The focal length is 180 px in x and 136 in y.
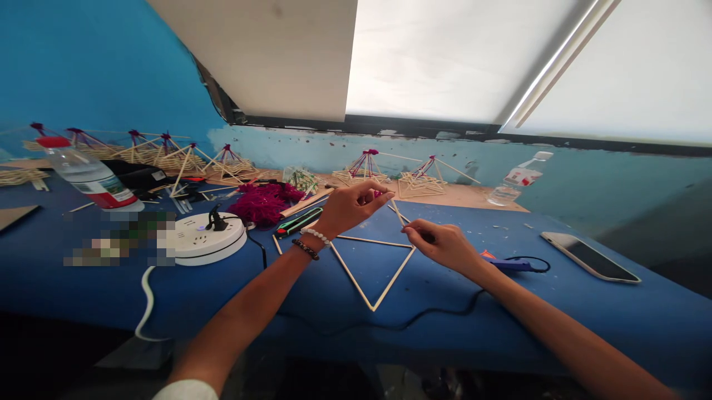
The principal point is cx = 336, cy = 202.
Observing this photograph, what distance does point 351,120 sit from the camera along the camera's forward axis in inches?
25.34

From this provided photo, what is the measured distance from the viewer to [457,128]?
658 millimetres

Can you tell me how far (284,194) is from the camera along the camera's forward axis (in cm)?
52.3

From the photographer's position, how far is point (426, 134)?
26.48 inches

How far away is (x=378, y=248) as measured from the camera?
37.7 centimetres

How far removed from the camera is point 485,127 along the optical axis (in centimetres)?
65.5

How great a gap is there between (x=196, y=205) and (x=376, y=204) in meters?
0.511

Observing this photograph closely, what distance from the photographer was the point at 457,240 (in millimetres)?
268

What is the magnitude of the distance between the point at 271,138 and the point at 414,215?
0.664 m

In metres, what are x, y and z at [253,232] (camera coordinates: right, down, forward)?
(-0.190, 0.093, 0.407)

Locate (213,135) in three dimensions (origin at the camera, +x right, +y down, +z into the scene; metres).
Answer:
(-0.513, -0.370, 0.744)

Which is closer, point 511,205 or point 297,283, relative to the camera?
point 297,283

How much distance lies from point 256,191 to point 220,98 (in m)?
0.535

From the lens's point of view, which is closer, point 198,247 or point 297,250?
point 297,250

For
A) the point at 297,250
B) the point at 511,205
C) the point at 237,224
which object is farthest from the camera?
the point at 511,205

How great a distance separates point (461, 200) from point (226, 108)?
960mm

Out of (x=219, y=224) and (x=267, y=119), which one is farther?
(x=267, y=119)

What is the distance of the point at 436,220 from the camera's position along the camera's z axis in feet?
1.640

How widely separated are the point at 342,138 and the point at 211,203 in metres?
0.545

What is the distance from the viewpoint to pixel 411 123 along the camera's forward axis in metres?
0.648

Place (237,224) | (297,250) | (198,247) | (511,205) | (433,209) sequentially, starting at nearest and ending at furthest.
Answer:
(297,250) → (198,247) → (237,224) → (433,209) → (511,205)

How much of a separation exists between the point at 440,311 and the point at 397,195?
44.2 centimetres

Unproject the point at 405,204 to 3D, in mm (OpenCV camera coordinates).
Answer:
(223, 12, 567)
